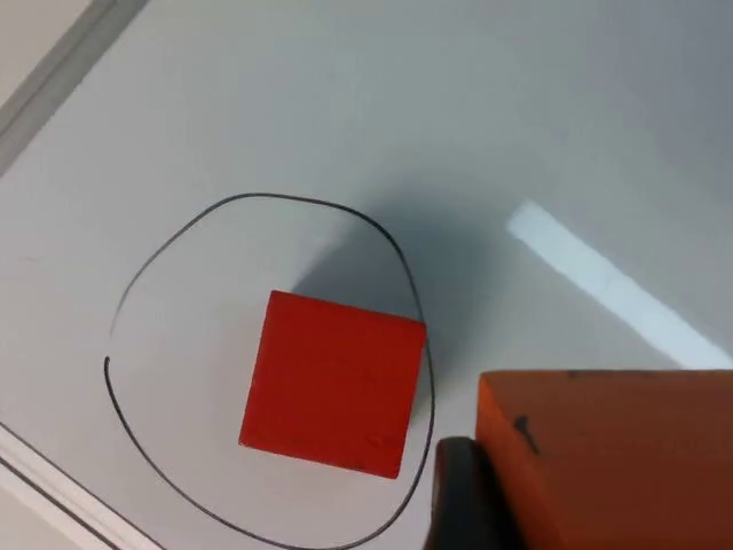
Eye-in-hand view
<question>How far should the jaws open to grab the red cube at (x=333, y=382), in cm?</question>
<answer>roughly 5.0 centimeters</answer>
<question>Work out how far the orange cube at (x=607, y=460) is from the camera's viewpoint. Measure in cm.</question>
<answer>roughly 9.3 centimeters</answer>
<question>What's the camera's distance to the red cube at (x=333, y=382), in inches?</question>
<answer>roughly 8.5 inches</answer>
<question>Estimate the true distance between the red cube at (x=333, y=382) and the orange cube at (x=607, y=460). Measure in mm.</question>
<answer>roughly 129 millimeters</answer>
